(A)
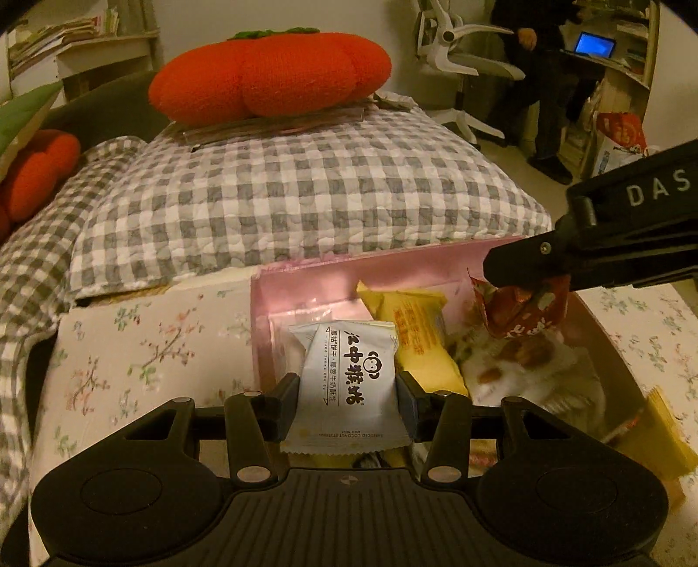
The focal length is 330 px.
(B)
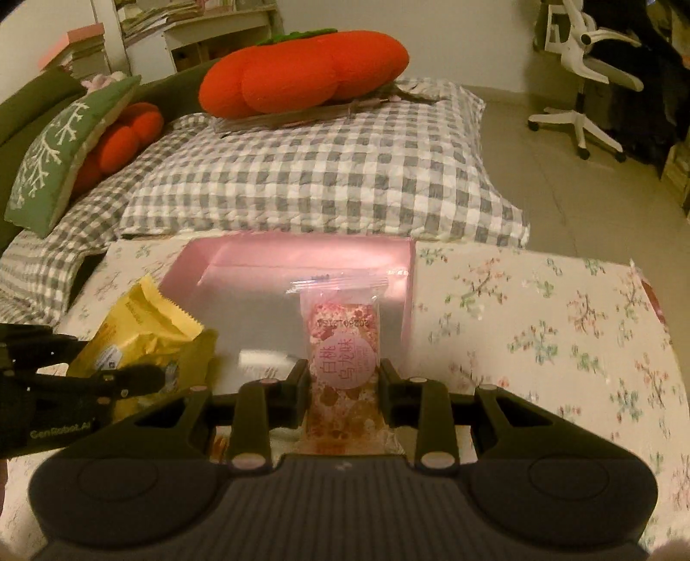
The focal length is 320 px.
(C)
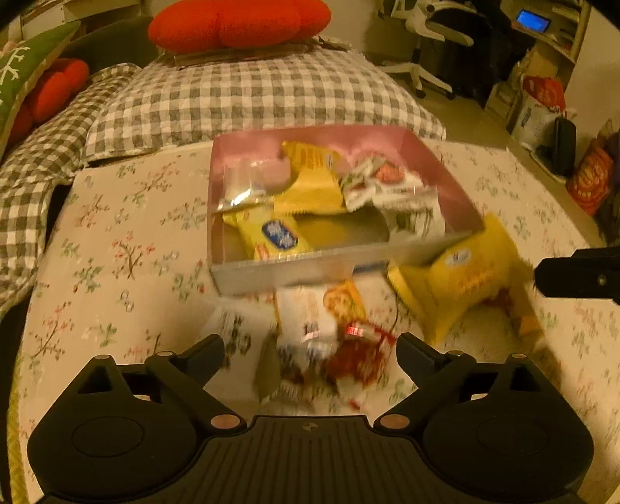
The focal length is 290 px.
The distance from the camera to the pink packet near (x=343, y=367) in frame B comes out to 0.127 metres.
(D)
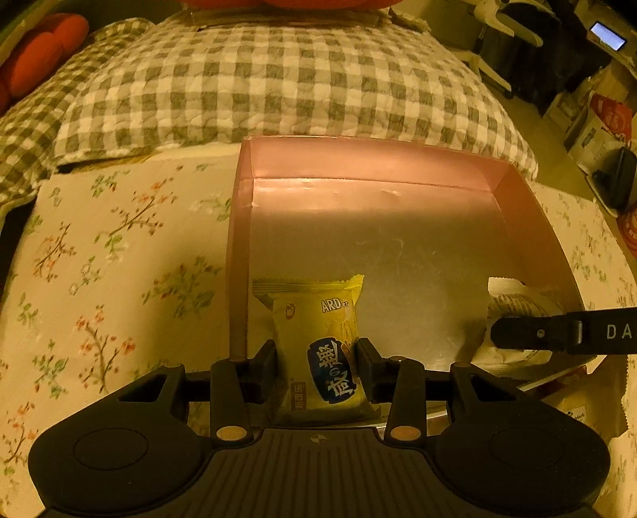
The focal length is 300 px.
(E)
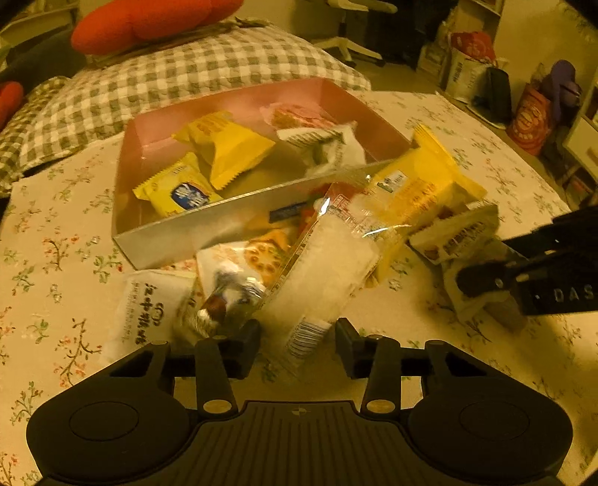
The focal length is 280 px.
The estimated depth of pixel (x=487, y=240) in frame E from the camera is 0.155 metres.
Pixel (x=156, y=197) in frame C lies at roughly 0.294 metres from the camera.
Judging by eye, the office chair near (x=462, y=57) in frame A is 1.141 metres from the camera.
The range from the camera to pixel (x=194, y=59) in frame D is 0.215 metres.
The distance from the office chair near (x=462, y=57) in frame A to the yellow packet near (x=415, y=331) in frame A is 1.573 metres.
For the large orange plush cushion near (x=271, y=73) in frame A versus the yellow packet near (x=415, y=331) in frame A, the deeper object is the large orange plush cushion.
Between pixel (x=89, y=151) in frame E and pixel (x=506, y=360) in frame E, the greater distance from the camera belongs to pixel (x=89, y=151) in frame E.
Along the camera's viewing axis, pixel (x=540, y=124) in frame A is 1.406 metres out.
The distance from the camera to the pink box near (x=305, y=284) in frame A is 0.259 metres.
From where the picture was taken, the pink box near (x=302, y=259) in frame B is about 0.337 metres away.
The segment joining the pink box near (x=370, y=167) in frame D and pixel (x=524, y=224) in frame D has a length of 0.153 metres.
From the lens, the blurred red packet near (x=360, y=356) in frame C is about 0.184 metres away.
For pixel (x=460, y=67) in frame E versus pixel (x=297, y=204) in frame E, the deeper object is pixel (x=460, y=67) in frame E.
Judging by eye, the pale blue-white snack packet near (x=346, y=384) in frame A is 0.145 metres from the camera.
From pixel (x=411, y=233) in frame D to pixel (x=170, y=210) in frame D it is 0.195 metres.
